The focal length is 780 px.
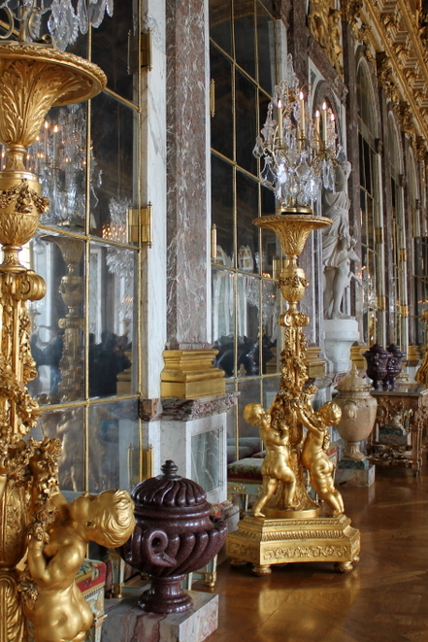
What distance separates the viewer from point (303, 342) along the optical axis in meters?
5.54

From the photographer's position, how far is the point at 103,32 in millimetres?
4930

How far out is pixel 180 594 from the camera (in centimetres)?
395

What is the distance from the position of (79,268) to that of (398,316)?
1370 cm

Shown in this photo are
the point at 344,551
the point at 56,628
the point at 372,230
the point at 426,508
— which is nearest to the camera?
the point at 56,628

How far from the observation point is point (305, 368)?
18.2 ft

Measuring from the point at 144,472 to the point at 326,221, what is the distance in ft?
6.95

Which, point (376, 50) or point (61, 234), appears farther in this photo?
point (376, 50)

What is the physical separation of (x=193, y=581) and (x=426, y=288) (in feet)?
54.3

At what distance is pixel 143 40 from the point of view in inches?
209

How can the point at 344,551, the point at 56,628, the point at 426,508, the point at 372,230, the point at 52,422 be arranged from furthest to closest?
the point at 372,230
the point at 426,508
the point at 344,551
the point at 52,422
the point at 56,628

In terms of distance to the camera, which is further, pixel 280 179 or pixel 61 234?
pixel 280 179

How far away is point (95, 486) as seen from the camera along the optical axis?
4698 mm

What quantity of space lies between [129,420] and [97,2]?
3046 mm

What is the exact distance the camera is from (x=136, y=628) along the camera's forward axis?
3.79 meters

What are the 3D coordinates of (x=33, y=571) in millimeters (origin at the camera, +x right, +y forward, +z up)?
(-543, 2362, -750)

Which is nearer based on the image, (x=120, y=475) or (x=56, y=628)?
(x=56, y=628)

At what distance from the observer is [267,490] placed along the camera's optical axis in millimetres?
5443

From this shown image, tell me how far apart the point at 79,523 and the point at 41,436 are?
5.97 feet

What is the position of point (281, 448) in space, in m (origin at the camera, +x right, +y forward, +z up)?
(0.46, 5.43, -0.87)

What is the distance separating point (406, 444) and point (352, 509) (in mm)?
2828

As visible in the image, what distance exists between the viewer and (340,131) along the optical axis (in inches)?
462

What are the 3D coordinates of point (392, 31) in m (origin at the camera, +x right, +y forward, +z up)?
(3.79, 16.37, 6.14)
